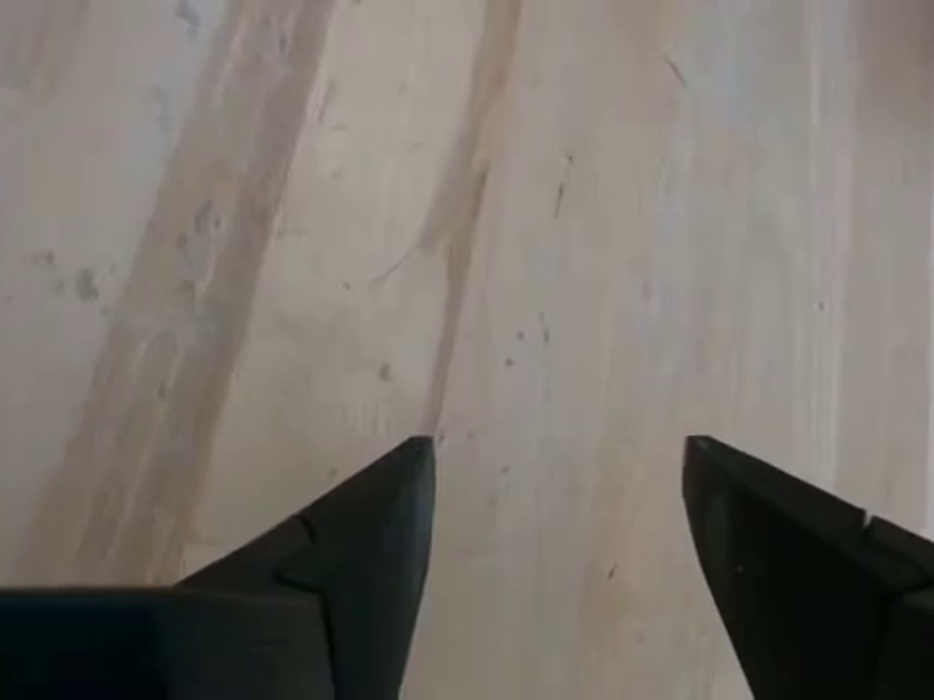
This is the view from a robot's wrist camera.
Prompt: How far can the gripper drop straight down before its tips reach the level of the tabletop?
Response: I'd estimate 0.048m.

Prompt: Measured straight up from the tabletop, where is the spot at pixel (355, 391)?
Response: Its height is 0.000m.

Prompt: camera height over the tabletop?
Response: The camera is at 0.144m.

